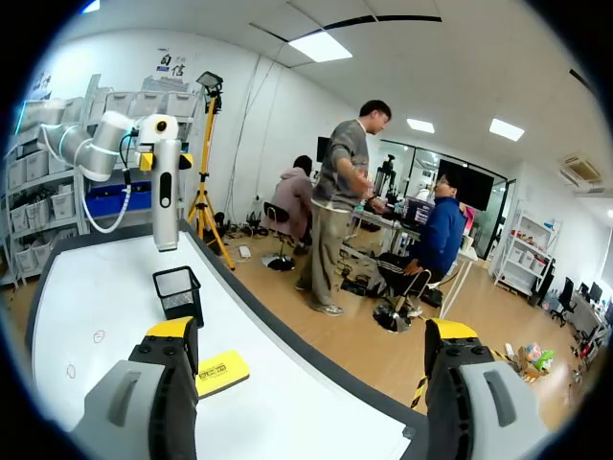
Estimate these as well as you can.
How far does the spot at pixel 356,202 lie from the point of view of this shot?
53.3 inches
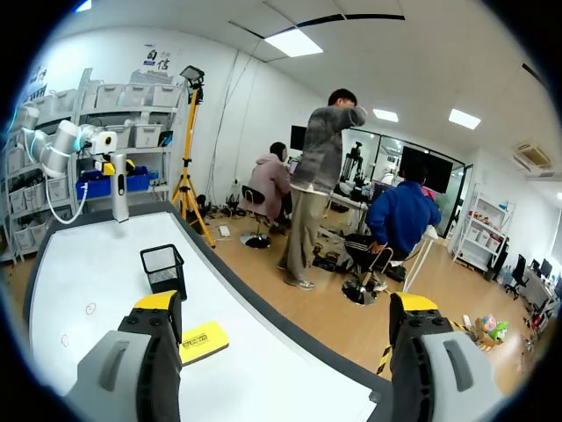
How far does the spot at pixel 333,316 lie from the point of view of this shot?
50.5 inches
